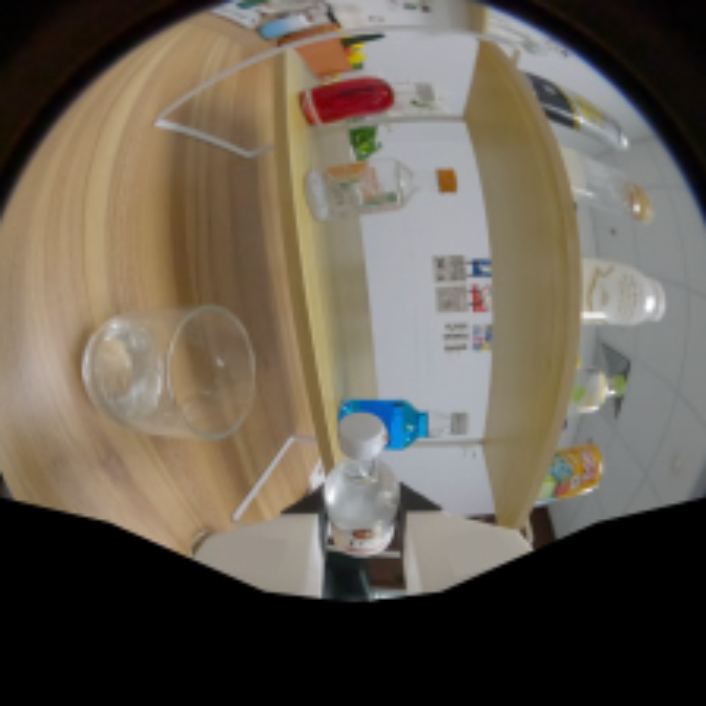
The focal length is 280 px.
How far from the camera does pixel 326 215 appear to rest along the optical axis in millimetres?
167

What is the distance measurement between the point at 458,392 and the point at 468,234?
1.199 metres

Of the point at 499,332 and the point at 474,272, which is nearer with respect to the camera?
the point at 499,332

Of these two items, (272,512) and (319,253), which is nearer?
(319,253)

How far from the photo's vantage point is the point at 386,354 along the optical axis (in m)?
2.087

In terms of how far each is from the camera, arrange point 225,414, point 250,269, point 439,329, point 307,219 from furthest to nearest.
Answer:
point 439,329 > point 250,269 > point 307,219 > point 225,414

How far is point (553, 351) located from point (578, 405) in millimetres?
57

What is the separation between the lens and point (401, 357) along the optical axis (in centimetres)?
207.0

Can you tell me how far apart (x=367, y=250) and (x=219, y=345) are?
1.892 metres

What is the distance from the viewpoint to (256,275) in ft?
1.212

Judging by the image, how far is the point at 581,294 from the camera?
0.386ft

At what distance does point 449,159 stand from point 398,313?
4.100 feet

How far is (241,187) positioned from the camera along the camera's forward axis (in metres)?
0.311

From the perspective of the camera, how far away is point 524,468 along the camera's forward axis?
7.44 inches

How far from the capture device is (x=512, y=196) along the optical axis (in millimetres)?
178

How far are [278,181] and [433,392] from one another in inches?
83.44

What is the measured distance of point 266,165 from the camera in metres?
0.365

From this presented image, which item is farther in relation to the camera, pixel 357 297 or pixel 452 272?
pixel 452 272

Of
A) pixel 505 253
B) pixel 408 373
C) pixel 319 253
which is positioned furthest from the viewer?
pixel 408 373

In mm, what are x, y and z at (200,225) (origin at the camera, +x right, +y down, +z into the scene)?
(-171, -145, 248)

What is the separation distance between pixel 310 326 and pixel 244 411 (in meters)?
0.064

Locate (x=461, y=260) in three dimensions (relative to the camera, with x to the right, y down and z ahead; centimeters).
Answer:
(75.9, -66.5, 174.3)

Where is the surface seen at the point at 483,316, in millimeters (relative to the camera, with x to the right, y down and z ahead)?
(947, -278, 1832)
